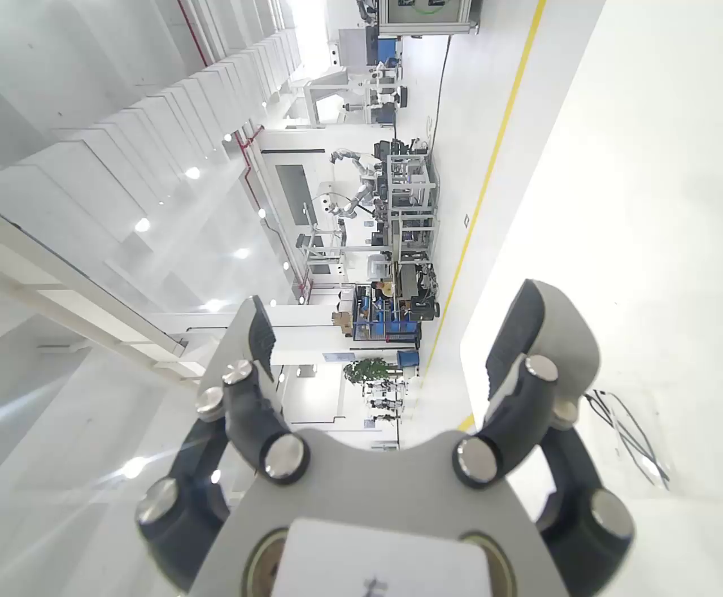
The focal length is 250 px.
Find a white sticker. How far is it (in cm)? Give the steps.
Location: (327, 558)
Edge pixels: (282, 557), (485, 557)
Span in pixels = 485 − 282 = 203 px
Real span ≈ 3.5 cm
Depth = focal length × real span ÷ span in pixels = 250 × 3.5 ÷ 203 = 4.3 cm
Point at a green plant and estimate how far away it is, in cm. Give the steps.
Location: (367, 370)
Edge pixels: (344, 374), (387, 367)
Span in pixels = √((387 − 344)² + (374 − 367)²) = 44 px
Real span ≈ 107.2 cm
Depth = focal length × real span ÷ span in pixels = 250 × 107.2 ÷ 44 = 609.1 cm
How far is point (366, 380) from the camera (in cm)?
609.7
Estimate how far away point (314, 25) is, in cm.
600.7
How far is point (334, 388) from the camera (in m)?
7.309
